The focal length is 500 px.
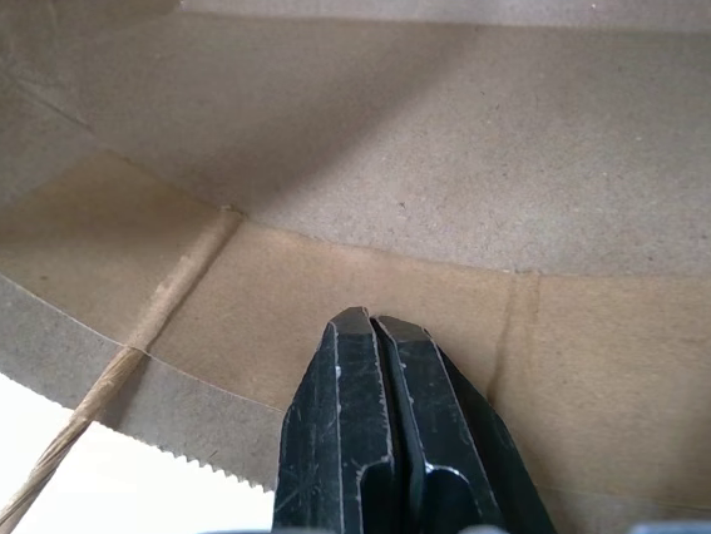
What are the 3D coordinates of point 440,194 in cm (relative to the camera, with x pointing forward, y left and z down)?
(12.6, -2.1, -1.8)

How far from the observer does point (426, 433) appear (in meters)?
0.063

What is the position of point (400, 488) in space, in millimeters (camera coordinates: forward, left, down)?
(61, -6, 27)

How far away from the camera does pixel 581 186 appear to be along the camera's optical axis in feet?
0.381

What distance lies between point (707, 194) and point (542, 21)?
0.064m

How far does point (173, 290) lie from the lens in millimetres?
117

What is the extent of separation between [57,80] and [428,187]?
0.404ft

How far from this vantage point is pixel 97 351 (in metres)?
0.103

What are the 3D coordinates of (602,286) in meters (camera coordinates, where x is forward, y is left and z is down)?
(0.108, -0.052, 0.004)

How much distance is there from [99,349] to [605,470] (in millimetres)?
100

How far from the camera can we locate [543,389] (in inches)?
3.74

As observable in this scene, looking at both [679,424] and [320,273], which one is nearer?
[679,424]

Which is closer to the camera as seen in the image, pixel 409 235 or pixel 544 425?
pixel 544 425

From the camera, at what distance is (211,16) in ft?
0.537

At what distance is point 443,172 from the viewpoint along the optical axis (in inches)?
5.03

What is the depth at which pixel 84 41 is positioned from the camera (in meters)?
0.158

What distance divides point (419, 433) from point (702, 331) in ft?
0.214

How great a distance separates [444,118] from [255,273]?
6.5cm

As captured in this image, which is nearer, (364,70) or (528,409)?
(528,409)

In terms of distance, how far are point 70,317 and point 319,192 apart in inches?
2.66

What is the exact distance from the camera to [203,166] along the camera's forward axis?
144 millimetres
